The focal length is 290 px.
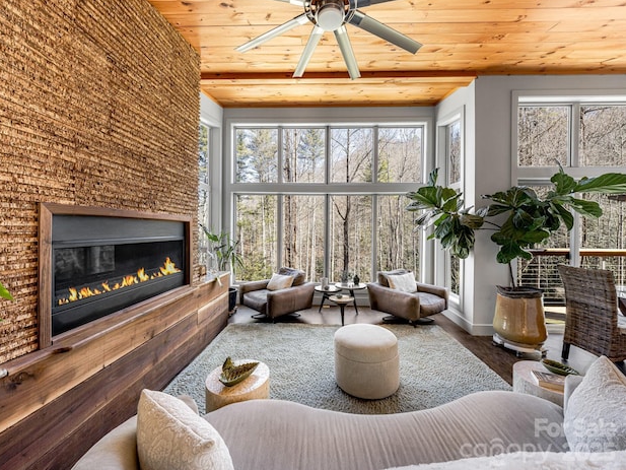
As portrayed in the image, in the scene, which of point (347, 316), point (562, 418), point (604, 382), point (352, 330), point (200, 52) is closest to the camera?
point (604, 382)

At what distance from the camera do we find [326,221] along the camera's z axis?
5256 millimetres

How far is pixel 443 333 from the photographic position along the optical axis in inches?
143

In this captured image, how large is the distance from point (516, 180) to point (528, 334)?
1.98 metres

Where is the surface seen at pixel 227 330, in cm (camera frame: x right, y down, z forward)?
(-109, 122, 368)

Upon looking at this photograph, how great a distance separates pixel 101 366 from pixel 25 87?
1.56m

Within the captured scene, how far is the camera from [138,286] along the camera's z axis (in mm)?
2323

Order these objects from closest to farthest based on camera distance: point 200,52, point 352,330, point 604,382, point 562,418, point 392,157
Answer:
point 604,382 → point 562,418 → point 352,330 → point 200,52 → point 392,157

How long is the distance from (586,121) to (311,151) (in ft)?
13.4

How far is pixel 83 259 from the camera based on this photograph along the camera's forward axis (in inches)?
73.1

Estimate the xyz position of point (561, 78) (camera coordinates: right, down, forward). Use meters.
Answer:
(3.33, -2.09, 3.81)

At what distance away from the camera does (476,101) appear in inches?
150

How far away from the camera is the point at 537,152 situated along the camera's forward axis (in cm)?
402

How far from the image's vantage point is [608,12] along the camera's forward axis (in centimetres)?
264

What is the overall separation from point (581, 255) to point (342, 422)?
4406 millimetres

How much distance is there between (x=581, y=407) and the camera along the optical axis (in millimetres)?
1135

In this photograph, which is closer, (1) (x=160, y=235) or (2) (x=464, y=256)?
(1) (x=160, y=235)

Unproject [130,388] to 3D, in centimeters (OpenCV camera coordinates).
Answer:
(-125, 105, 197)

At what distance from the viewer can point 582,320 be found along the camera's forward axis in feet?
9.02

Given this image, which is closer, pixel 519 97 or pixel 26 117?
pixel 26 117

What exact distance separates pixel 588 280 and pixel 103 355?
13.0 ft

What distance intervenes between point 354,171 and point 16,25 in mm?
4433

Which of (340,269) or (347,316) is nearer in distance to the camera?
(347,316)
